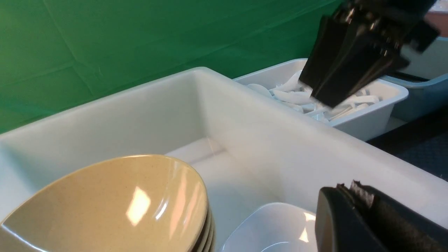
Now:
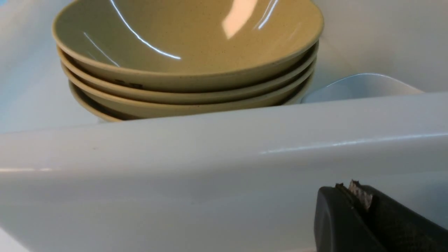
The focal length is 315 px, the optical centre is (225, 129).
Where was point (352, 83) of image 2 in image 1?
[252, 221]
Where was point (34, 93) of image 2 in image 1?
out of view
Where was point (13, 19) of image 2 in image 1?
out of view
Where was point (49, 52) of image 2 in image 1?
out of view
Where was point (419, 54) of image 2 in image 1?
[295, 172]
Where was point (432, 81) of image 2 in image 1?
[312, 195]
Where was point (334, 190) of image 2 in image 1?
on the gripper
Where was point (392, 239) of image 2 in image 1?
on the gripper
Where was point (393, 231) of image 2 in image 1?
on the gripper
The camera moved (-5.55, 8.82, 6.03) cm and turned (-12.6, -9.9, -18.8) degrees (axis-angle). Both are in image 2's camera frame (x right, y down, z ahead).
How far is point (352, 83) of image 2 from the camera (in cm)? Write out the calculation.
In image 1: (252, 221)
Lens distortion: small
Corrected for the turn = (252, 221) rotated by (12.6, 9.9, 18.8) degrees = (285, 164)
Shift in y = 164 - 83 = 81 px
Pixels from centre = 164 - 129 = 35 px
Depth = (focal length * move down - pixels from centre * move ahead) / shift = (315 * 8.82 - 35 * 6.03) / 81 = (2778.3 - 211.05) / 81 = 2567.25 / 81 = 31.7 cm
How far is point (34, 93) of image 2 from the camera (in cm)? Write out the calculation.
In image 1: out of view, so can't triangulate
Estimated depth: about 39.6 cm
